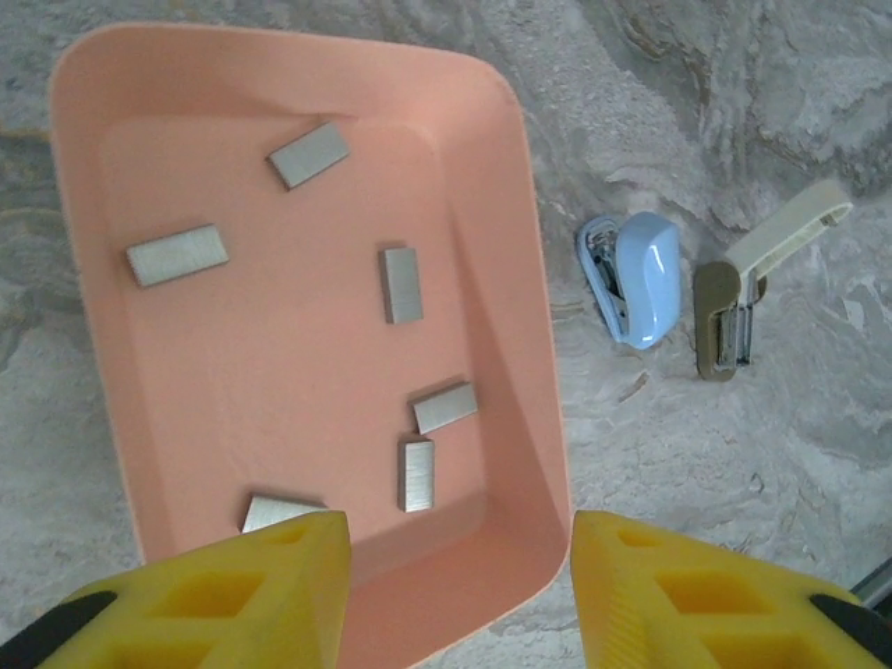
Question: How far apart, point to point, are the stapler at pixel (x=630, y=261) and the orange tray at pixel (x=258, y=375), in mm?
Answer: 156

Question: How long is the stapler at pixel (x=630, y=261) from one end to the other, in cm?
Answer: 5.7

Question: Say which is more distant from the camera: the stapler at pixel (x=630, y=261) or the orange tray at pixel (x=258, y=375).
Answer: stapler

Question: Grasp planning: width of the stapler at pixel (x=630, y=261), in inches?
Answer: 1.6

